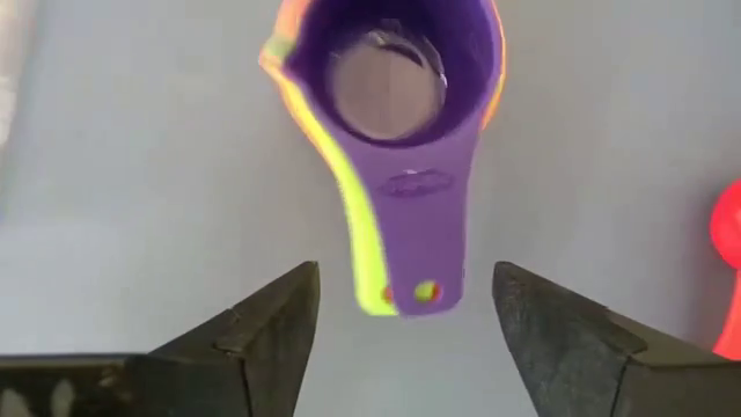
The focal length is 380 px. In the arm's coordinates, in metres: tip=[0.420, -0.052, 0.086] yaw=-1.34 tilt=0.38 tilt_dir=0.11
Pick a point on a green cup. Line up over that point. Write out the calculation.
Green cup: at (367, 249)
Spot straight below the gripper: (396, 265)
Error right in the image ~ -0.010 m
Error up in the image ~ 0.005 m
Image right, in the arm's axes = (cos(yaw), sin(yaw)) = (cos(-1.34), sin(-1.34)) = (0.229, -0.973)
Image up, in the arm's axes = (-sin(yaw), cos(yaw)) = (0.973, 0.229)
Move = error right * image right + error up * image up = -0.010 * (0.229, -0.973) + 0.005 * (0.973, 0.229) = (0.003, 0.011) m
Target = tip + move = (0.420, -0.052) + (0.003, 0.011) = (0.423, -0.041) m
Distance to move = sqrt(0.003**2 + 0.011**2) = 0.011 m
Lined up to begin with (within 0.02 m)? 0.011 < 0.02, so yes
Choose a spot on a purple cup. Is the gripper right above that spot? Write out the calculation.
Purple cup: at (388, 80)
Spot straight below the gripper: (396, 265)
Error right in the image ~ 0.002 m
Error up in the image ~ 0.091 m
Image right, in the arm's axes = (cos(yaw), sin(yaw)) = (cos(-1.34), sin(-1.34)) = (0.229, -0.973)
Image up, in the arm's axes = (-sin(yaw), cos(yaw)) = (0.973, 0.229)
Move = error right * image right + error up * image up = 0.002 * (0.229, -0.973) + 0.091 * (0.973, 0.229) = (0.089, 0.019) m
Target = tip + move = (0.420, -0.052) + (0.089, 0.019) = (0.509, -0.033) m
Distance to move = sqrt(0.089**2 + 0.019**2) = 0.091 m
Lined up (within 0.02 m)? 0.091 >= 0.02, so no
